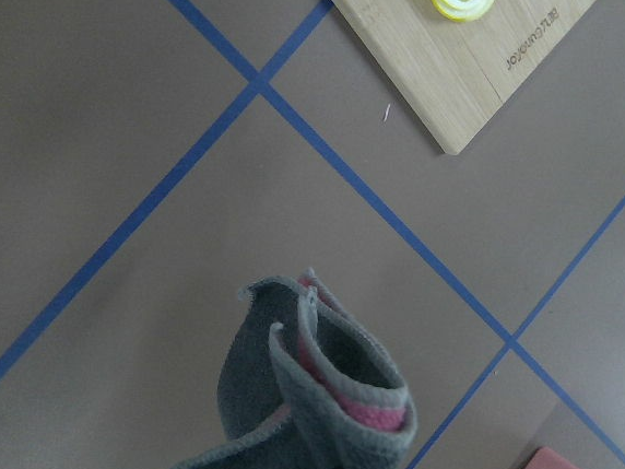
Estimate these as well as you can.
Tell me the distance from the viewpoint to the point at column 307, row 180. 16.0 in
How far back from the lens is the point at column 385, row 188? 17.2 in
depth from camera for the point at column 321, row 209 16.5 in
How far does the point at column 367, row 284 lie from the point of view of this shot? 18.0 in
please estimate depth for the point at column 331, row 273 17.3 in
